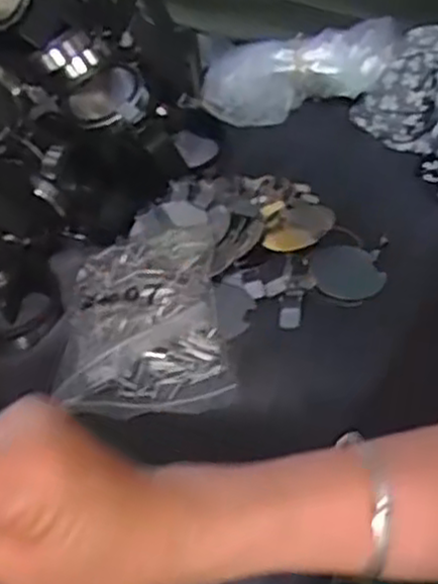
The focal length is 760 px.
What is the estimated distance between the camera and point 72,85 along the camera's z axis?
0.65 metres

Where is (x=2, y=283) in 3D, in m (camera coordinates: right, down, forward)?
(-0.154, -0.006, 0.560)

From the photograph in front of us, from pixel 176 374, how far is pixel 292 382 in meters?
0.08

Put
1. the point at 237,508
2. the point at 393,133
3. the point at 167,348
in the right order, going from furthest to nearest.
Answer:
the point at 393,133
the point at 167,348
the point at 237,508

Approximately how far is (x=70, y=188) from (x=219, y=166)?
127mm

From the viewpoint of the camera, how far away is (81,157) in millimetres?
642

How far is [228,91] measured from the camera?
722mm

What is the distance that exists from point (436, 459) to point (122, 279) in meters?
0.27

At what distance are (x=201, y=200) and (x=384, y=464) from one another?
1.029 ft

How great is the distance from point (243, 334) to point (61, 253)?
0.567 ft

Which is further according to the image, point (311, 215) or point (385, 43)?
point (385, 43)

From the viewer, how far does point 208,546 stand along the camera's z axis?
0.30 metres

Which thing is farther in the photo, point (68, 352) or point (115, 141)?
point (115, 141)

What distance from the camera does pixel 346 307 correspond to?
517mm

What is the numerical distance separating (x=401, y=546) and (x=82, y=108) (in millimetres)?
496

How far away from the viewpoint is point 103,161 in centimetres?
63.7

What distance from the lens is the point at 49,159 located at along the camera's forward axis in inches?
23.84

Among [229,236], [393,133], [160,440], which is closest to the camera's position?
[160,440]

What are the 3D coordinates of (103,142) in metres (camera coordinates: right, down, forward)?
(-0.091, -0.119, 0.622)

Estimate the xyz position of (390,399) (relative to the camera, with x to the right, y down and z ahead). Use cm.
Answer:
(15.8, 10.0, 68.6)

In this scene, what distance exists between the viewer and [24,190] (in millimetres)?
570

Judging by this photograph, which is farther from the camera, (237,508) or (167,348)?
(167,348)

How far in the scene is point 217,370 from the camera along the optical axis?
1.593 ft
